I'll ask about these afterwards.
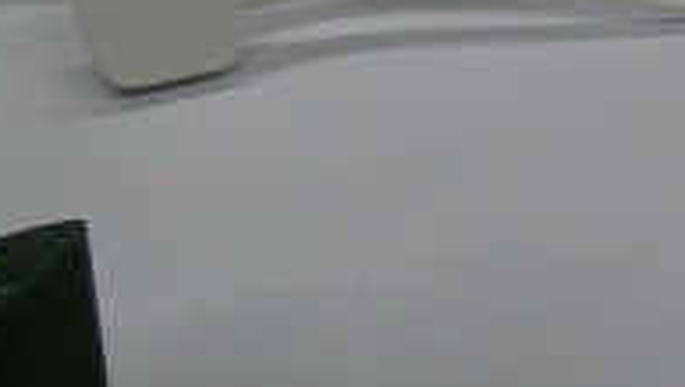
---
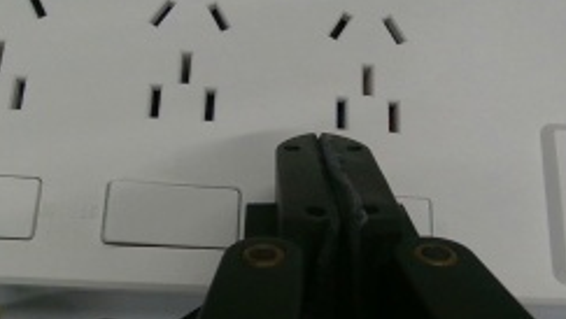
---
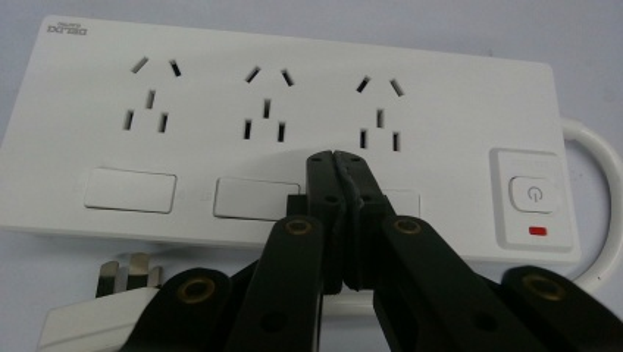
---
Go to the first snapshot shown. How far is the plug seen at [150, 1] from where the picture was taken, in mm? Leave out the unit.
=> 189
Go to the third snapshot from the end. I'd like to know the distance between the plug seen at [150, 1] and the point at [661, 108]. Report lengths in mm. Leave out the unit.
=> 134
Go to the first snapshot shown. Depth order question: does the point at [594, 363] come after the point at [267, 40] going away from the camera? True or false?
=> False
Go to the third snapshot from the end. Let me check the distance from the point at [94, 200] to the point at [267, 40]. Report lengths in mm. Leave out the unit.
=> 67
